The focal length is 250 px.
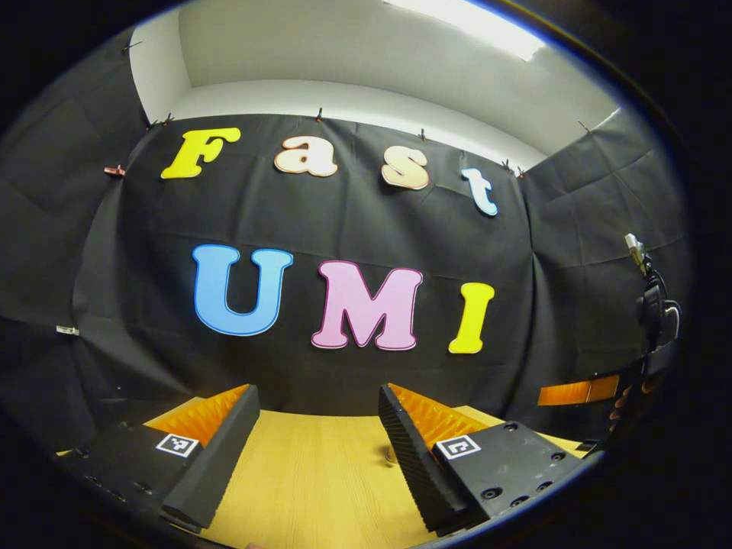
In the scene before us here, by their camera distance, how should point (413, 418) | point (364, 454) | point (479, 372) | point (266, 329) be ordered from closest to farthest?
point (413, 418) < point (364, 454) < point (266, 329) < point (479, 372)

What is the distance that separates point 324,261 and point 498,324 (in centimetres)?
75.0

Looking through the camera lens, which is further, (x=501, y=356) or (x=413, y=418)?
(x=501, y=356)

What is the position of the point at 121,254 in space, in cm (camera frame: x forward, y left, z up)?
(56.6, 89.7, 9.7)

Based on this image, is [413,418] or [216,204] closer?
[413,418]

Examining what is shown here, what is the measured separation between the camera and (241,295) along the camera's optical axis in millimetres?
683

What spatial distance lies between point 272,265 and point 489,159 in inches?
46.48

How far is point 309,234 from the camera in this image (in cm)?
76.1

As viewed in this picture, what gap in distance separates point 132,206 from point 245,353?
0.827m

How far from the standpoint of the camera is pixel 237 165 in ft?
2.422

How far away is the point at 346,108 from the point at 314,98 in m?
0.184

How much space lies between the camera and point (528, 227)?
1004 mm

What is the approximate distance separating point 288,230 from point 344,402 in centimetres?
68.5

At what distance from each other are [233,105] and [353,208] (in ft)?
3.038

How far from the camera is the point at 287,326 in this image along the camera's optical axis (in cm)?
71.3

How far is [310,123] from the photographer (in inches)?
33.32

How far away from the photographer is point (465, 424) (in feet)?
0.281

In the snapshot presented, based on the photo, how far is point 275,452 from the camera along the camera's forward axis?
16.11 inches

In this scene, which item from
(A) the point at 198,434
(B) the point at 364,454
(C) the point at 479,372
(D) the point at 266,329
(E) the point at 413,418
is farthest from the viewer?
(C) the point at 479,372

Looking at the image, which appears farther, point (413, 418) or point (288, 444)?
point (288, 444)

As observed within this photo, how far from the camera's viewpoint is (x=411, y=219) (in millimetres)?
850

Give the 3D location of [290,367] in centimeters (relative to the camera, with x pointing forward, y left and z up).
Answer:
(70.1, 23.2, -34.0)

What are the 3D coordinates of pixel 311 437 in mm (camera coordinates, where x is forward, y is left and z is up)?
(531, 129, -522)
